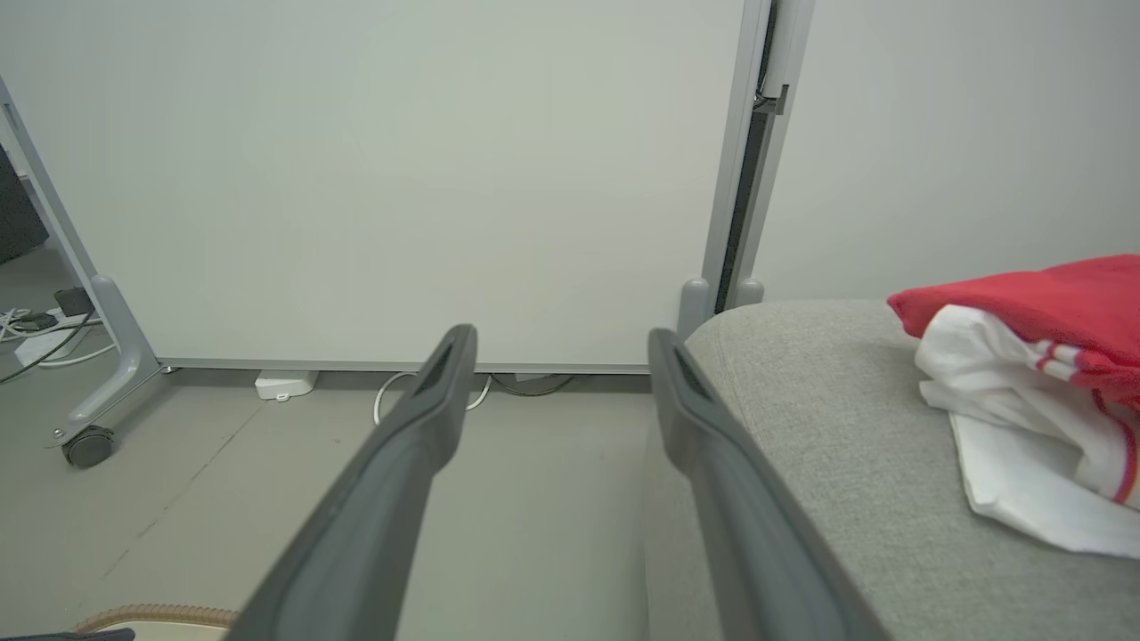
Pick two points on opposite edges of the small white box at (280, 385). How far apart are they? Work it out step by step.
Physical span ≈ 10.0 cm
Endpoints: (255, 385), (313, 385)
Span in the image = 313 − 255 = 58 px
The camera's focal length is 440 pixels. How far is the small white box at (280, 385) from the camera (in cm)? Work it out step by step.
Depth = focal length × physical span / span in the image = 440 × 10.0 / 58 = 75.9 cm
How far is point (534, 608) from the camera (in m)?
0.49
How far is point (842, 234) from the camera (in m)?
0.61
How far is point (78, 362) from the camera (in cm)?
88.6
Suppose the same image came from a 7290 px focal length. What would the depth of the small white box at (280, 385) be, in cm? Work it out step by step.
Depth = focal length × physical span / span in the image = 7290 × 10.0 / 58 = 1256.9 cm
